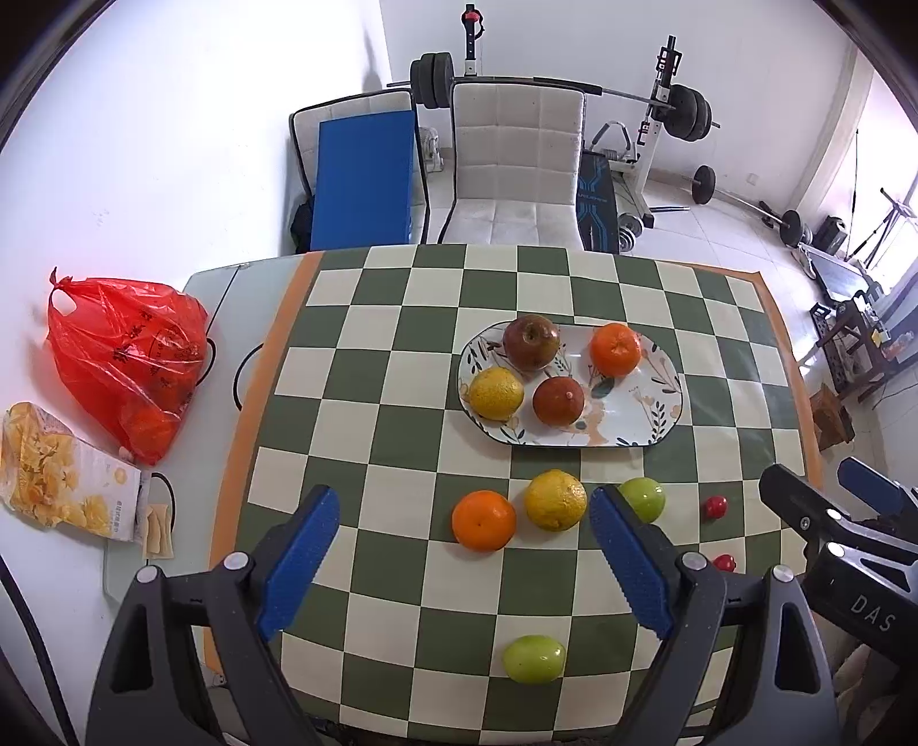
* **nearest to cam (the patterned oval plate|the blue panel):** patterned oval plate
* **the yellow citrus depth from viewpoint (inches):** 13.4
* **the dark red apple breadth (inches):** 2.5
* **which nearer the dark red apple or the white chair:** dark red apple
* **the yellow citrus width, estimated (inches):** 2.2
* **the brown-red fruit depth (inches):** 13.2
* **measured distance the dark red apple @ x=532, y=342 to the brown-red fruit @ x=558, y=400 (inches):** 2.7
